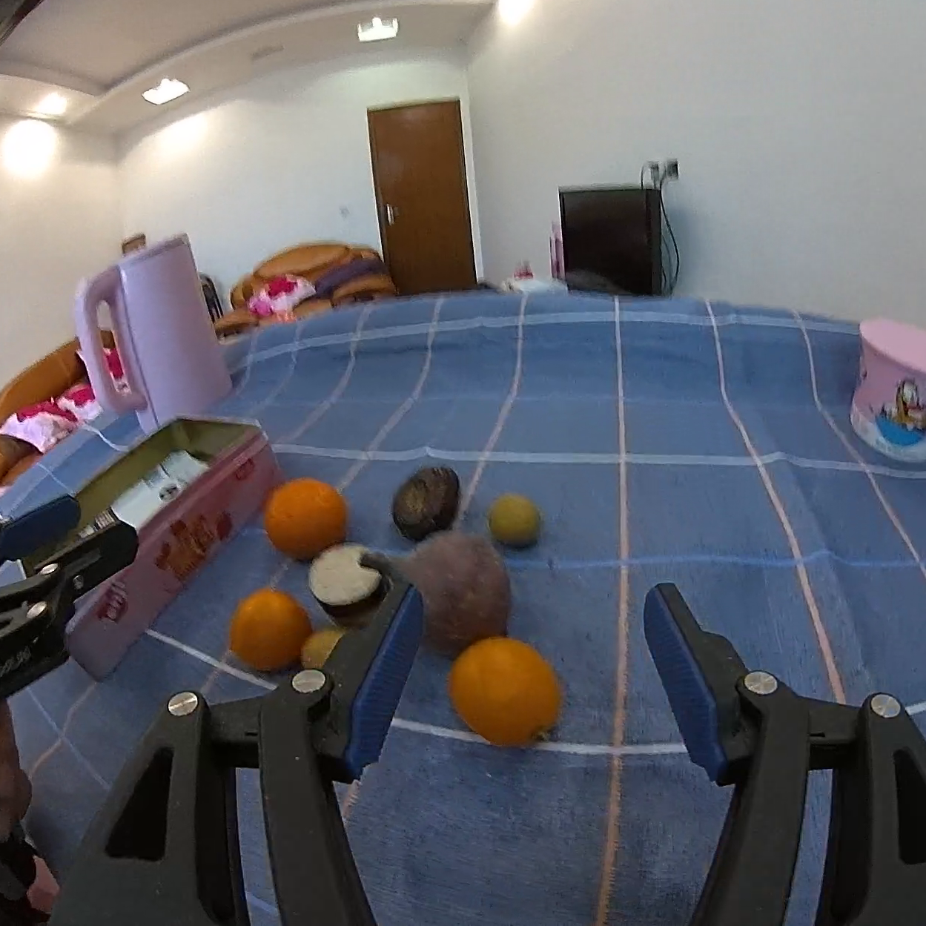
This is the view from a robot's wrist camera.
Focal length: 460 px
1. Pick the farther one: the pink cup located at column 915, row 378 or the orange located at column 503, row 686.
the pink cup
